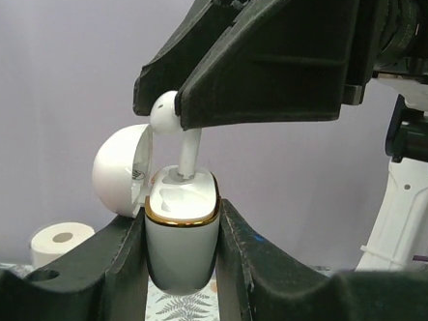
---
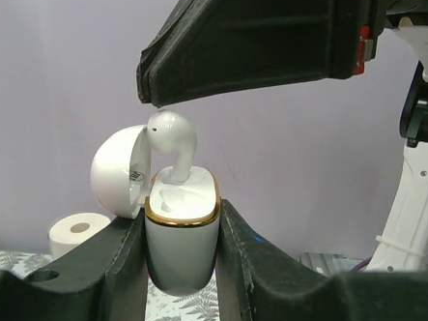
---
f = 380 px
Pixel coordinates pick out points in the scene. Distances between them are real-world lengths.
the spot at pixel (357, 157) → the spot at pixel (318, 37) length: 612mm
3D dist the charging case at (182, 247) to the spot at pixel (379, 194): 722mm
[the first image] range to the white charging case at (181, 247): 105mm
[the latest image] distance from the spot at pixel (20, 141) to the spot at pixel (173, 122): 729mm
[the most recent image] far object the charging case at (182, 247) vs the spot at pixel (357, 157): the spot at pixel (357, 157)
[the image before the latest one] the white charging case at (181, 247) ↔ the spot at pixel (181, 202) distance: 13mm
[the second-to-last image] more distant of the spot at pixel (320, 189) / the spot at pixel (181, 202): the spot at pixel (320, 189)
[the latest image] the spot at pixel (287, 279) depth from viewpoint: 73mm
